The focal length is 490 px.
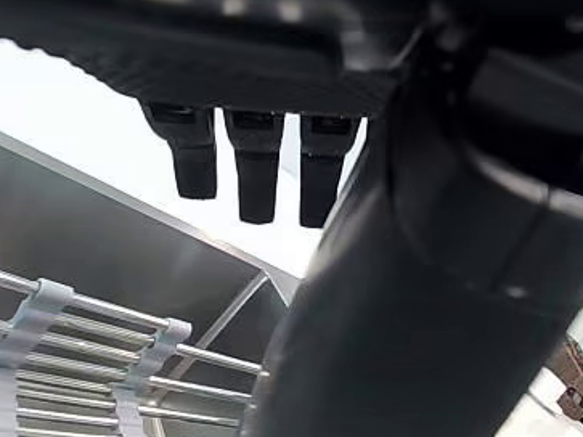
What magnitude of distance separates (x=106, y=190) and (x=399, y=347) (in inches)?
16.76

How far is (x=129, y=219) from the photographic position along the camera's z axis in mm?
457

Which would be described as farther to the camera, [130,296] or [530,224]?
[130,296]

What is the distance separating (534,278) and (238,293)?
19.86 inches

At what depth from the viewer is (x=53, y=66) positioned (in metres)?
0.755

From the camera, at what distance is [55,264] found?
0.438 m

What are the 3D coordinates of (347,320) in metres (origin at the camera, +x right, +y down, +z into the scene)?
(0.007, 0.013, 0.063)

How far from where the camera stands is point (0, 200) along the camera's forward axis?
1.315ft

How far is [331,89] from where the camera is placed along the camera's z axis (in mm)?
66

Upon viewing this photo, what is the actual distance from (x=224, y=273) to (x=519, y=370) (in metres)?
0.479

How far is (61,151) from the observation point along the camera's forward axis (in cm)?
51.5

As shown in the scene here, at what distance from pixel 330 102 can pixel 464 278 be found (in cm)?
3.4

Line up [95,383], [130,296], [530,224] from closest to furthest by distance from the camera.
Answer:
[530,224] → [95,383] → [130,296]

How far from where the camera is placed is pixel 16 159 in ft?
1.309

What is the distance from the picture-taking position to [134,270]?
1.561 ft

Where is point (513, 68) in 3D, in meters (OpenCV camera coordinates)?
(0.023, -0.016, 0.050)

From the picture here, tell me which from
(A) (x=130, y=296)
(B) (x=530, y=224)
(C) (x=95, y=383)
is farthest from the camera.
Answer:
(A) (x=130, y=296)

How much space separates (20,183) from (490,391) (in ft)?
1.381

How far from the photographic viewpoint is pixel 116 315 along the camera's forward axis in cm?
32.6

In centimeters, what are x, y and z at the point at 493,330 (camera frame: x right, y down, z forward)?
(2.5, 1.4, 5.7)

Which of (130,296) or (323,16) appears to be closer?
(323,16)
